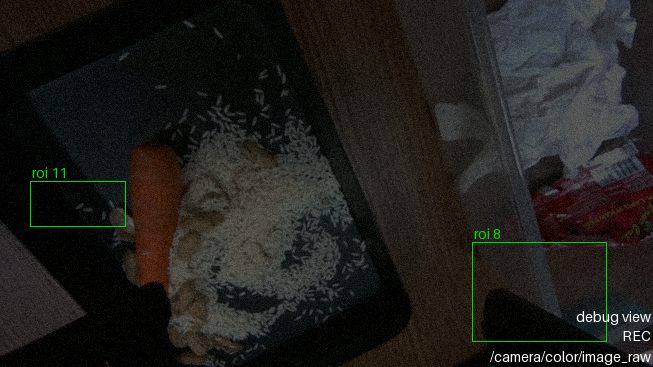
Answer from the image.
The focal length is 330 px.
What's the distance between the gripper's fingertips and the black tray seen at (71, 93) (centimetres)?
20.9
